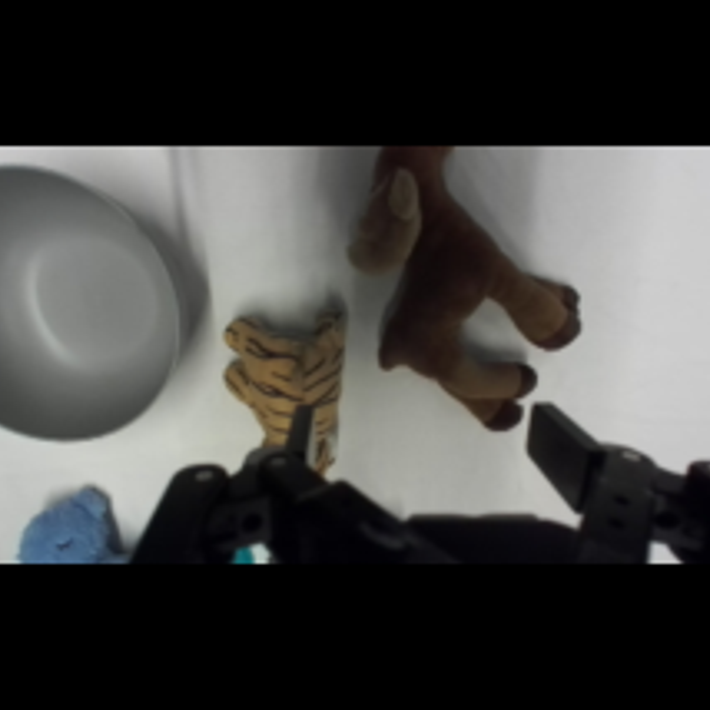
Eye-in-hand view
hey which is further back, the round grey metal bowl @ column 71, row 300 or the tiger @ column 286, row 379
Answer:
round grey metal bowl
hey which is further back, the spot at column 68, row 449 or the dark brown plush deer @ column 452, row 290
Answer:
spot at column 68, row 449
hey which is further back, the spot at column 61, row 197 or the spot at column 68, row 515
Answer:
spot at column 68, row 515
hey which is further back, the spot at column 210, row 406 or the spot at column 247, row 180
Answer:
spot at column 210, row 406
